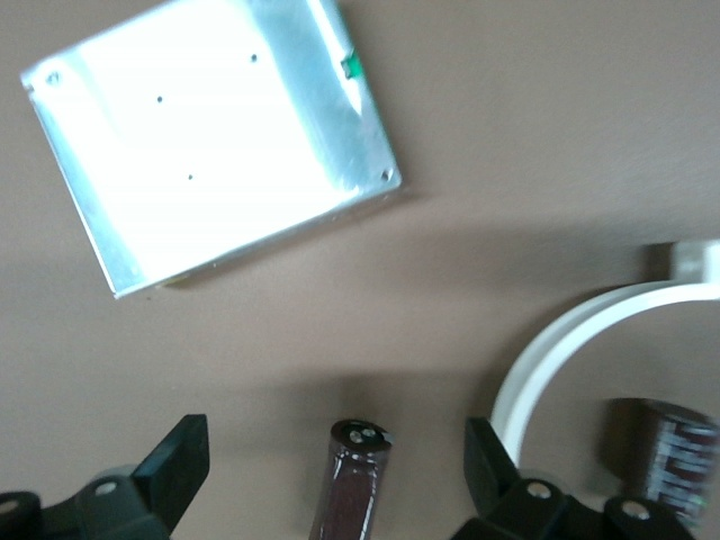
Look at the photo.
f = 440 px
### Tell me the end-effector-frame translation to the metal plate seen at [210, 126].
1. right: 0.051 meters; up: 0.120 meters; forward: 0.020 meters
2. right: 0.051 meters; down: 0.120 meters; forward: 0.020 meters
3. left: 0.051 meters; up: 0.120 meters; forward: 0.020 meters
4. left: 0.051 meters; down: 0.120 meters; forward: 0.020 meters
3

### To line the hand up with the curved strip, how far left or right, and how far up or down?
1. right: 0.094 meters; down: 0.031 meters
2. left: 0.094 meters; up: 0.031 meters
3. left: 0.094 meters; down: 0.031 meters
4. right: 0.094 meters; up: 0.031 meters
4

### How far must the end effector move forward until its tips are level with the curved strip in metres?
0.025 meters.

